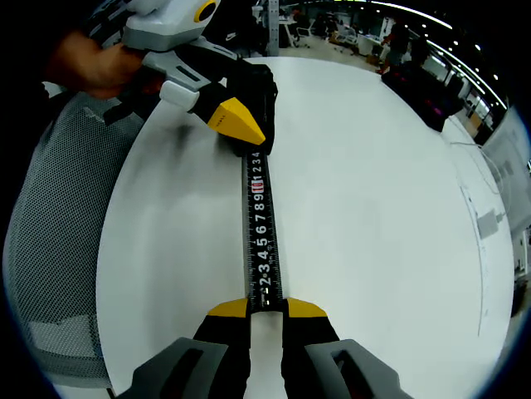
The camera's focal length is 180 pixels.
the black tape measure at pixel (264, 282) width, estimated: 0.02m
